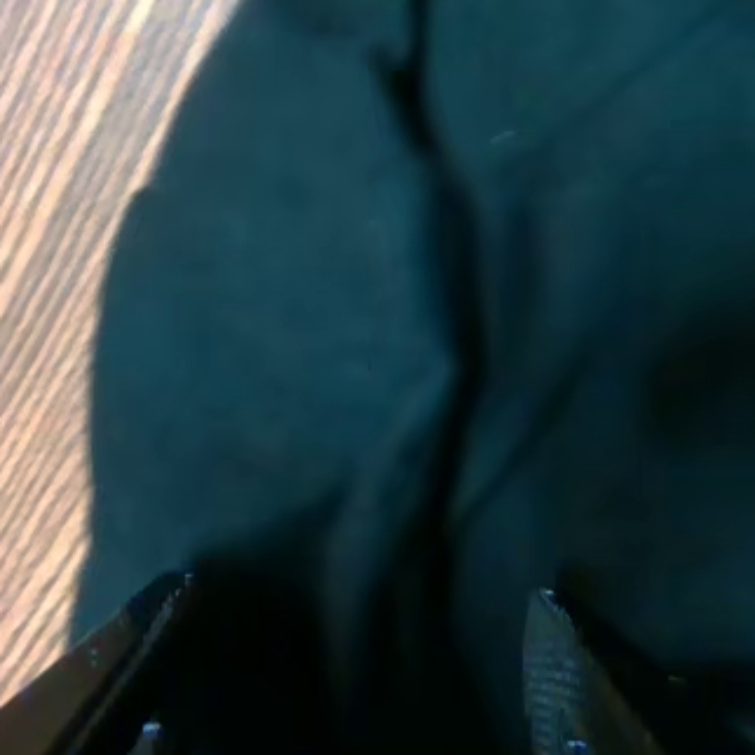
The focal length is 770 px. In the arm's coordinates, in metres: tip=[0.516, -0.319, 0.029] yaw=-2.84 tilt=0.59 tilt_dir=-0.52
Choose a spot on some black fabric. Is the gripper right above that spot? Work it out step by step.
Black fabric: at (610, 294)
Where the gripper would land: (420, 567)
Offset right in the image ≈ 0.026 m
Offset up in the image ≈ 0.041 m
Image right, in the arm's axes = (cos(yaw), sin(yaw)) = (cos(-2.84), sin(-2.84)) = (-0.955, -0.297)
Image up, in the arm's axes = (-sin(yaw), cos(yaw)) = (0.297, -0.955)
Move = offset right × image right + offset up × image up = 0.026 × (-0.955, -0.297) + 0.041 × (0.297, -0.955) = (-0.013, -0.047) m
Target = tip + move = (0.516, -0.319) + (-0.013, -0.047) = (0.503, -0.366) m
Distance to move = √((-0.013)² + (-0.047)²) = 0.049 m
Lined up (within 0.02 m)? 0.049 ≥ 0.02, so no
